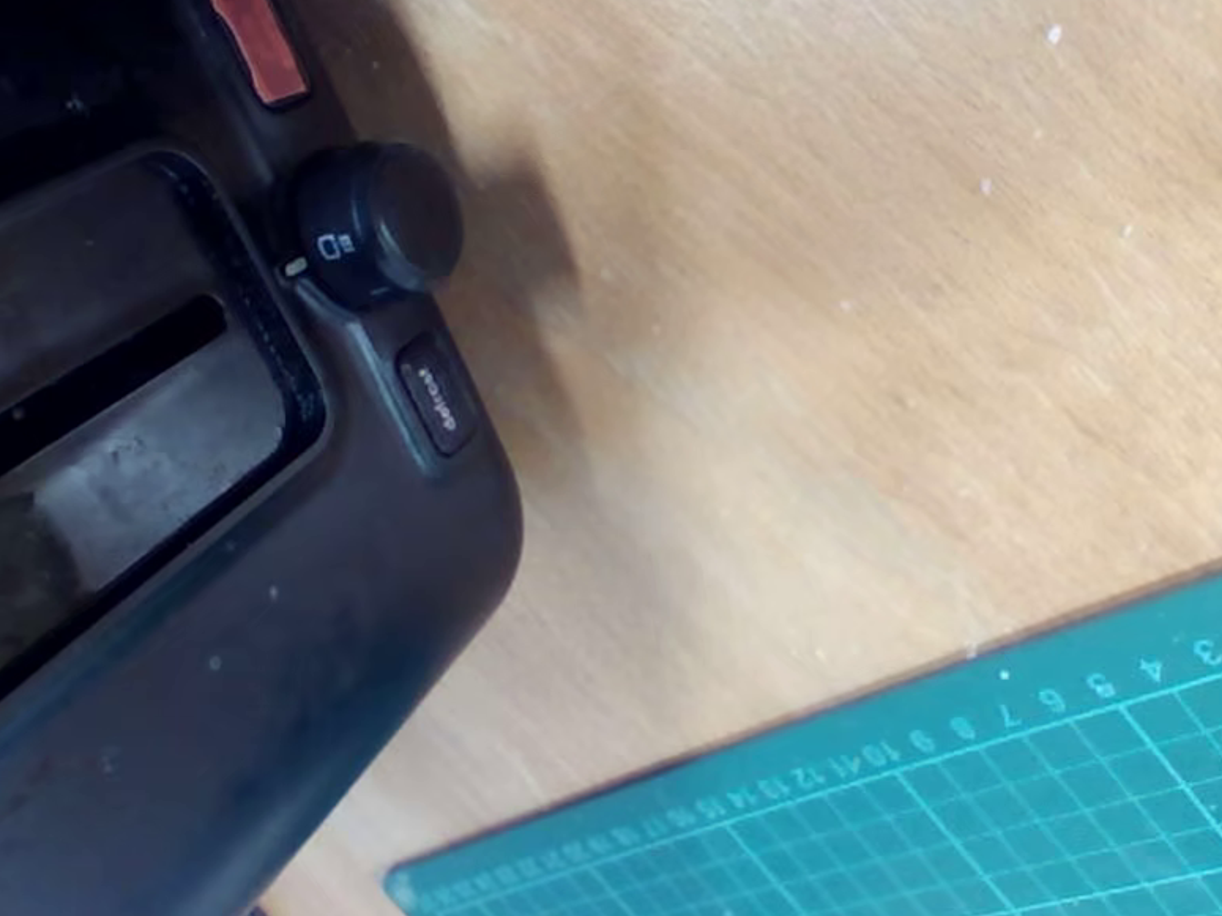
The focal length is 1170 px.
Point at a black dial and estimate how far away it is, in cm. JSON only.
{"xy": [374, 191], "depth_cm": 25.3}
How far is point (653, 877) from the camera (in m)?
0.44
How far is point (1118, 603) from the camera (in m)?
0.30
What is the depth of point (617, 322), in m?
0.32
